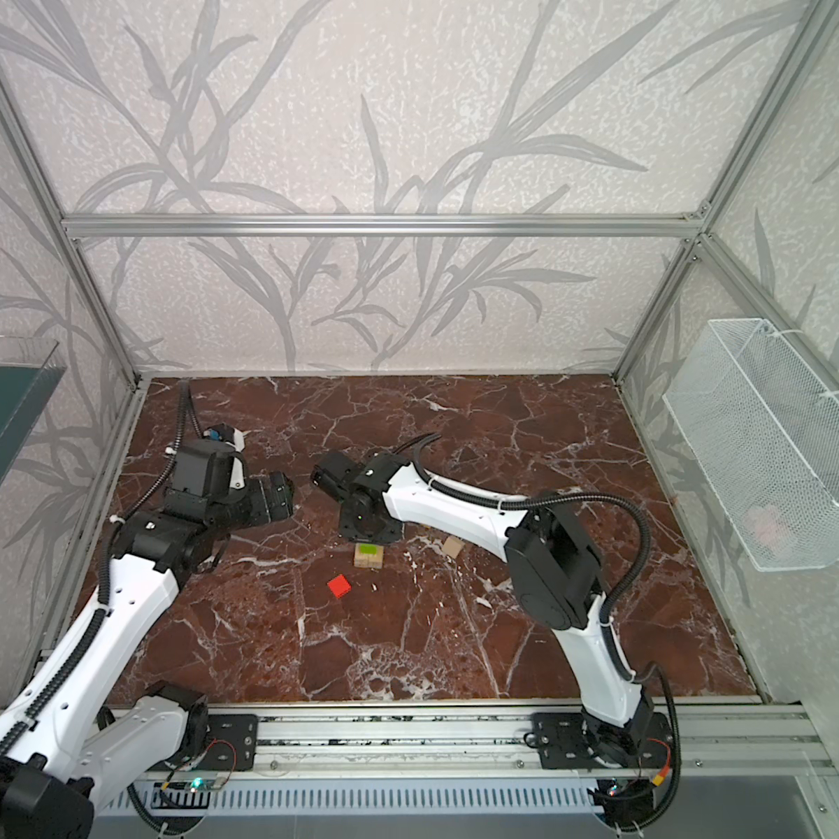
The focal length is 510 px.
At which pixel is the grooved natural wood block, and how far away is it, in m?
(365, 555), 0.913 m
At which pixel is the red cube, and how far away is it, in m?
(339, 584), 0.904 m
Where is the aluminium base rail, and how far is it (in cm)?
(406, 739), 76.6 cm
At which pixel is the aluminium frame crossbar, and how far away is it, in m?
(73, 226), 0.956 m
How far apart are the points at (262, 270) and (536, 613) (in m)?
0.826
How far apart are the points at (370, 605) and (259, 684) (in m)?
0.217
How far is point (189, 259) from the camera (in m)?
1.044
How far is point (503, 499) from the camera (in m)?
0.566
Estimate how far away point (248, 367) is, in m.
1.270
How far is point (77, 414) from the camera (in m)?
1.068
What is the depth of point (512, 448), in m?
1.106
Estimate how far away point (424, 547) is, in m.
0.960
